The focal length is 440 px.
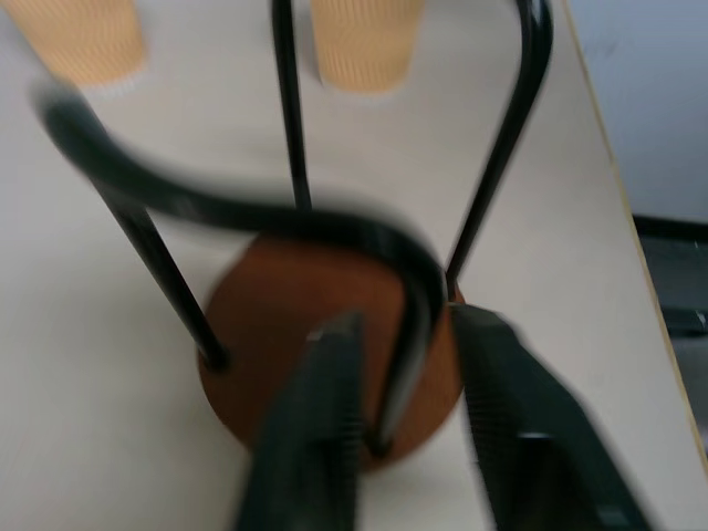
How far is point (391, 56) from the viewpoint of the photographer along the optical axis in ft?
0.793

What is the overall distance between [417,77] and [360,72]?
4.5 cm

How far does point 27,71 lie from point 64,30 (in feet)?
0.186

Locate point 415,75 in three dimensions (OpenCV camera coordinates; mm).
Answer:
(38, -121, 273)

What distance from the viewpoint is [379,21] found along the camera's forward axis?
222mm

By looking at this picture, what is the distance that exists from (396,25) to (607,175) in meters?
0.140

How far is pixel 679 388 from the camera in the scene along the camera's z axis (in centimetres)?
18.0

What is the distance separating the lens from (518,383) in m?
0.069

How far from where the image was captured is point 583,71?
28.3cm

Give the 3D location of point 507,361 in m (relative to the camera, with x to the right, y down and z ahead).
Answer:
(0.026, 0.016, 0.073)

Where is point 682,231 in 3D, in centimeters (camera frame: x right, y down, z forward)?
(71.9, -7.8, 94.4)

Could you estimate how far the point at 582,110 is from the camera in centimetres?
26.4

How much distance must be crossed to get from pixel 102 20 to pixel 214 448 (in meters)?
0.227

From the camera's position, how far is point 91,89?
251 mm

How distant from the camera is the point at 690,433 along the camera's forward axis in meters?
0.170

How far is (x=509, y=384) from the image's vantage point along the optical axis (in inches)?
2.71
